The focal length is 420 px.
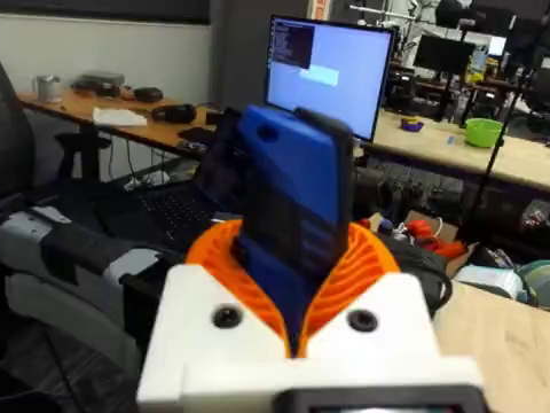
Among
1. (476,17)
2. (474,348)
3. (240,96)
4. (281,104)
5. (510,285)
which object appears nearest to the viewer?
(474,348)

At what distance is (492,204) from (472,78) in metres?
2.71

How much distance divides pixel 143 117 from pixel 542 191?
1.81m

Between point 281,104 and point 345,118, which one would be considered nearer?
point 345,118

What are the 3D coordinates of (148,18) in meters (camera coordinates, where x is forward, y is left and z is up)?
(2.596, 0.786, 1.166)

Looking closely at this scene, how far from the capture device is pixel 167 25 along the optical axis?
2.78 meters

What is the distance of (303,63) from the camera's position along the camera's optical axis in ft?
5.13

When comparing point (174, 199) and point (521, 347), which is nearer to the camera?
point (521, 347)

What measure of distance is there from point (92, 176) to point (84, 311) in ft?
5.90

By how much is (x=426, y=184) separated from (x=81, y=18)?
8.268ft

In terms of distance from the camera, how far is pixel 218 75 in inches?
135.27

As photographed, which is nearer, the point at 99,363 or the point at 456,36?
the point at 99,363

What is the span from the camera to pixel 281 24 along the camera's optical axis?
1.60m

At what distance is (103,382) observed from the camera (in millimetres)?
1523

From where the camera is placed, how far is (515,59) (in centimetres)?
525.7

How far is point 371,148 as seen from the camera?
2022 mm

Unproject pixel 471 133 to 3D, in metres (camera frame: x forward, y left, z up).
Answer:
(2.280, -1.077, 0.400)

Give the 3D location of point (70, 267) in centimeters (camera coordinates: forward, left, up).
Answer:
(41.0, 19.8, -6.0)

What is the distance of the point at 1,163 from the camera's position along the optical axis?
1.65 metres

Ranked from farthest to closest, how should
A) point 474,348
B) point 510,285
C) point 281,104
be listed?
point 281,104
point 510,285
point 474,348

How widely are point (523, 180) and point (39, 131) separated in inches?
90.40

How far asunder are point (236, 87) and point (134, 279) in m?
3.09

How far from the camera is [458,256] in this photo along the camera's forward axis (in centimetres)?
103.7
